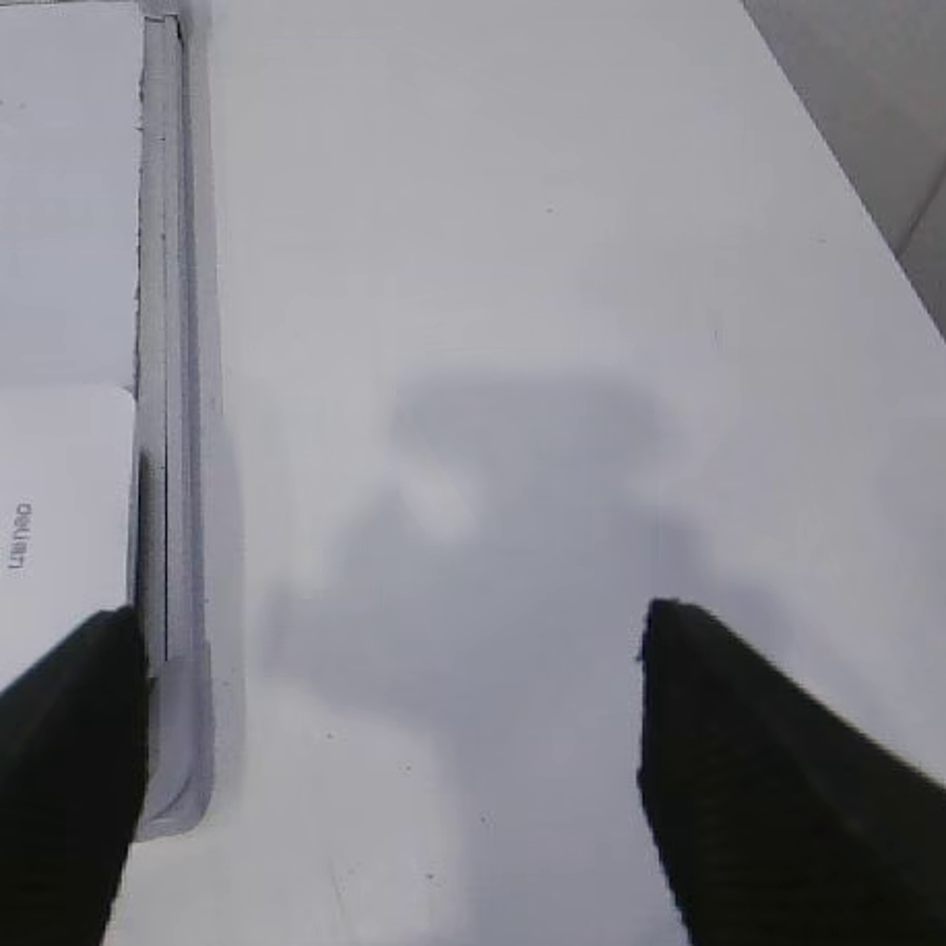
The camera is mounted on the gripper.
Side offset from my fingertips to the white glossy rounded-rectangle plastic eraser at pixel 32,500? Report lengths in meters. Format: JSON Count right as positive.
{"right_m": -0.106}
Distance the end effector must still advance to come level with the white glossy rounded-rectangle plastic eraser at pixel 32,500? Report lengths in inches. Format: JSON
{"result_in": 7.1}
